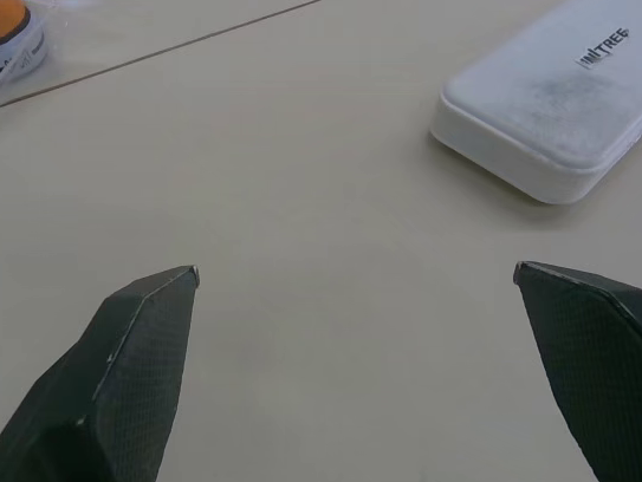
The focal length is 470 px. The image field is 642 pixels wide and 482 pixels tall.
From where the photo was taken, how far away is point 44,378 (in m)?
0.059

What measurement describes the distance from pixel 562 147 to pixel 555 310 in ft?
0.427

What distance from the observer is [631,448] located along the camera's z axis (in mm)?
67

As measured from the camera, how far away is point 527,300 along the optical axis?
0.320ft

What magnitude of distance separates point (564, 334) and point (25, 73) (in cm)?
30.4

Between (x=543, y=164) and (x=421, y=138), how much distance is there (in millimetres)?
59

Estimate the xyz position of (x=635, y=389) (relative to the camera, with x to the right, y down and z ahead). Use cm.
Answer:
(4.5, 2.1, 6.6)

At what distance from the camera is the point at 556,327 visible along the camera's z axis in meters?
0.087

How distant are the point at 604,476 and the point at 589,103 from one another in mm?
186

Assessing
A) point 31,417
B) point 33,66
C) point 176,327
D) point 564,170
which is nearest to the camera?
point 31,417

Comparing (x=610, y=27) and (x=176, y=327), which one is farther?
(x=610, y=27)

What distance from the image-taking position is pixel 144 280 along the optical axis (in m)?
0.086

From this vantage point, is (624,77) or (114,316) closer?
(114,316)

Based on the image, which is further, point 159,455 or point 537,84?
point 537,84

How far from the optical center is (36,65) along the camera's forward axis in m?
0.268

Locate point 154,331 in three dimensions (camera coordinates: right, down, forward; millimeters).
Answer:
(-27, 15, 74)

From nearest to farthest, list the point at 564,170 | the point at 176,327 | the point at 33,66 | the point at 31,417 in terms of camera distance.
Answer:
1. the point at 31,417
2. the point at 176,327
3. the point at 564,170
4. the point at 33,66

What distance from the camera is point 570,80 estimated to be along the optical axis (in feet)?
0.720

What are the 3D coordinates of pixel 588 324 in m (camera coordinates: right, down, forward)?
(0.044, 0.014, 0.077)

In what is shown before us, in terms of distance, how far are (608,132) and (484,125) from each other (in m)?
0.051

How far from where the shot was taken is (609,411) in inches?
2.82

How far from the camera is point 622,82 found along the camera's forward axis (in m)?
0.221
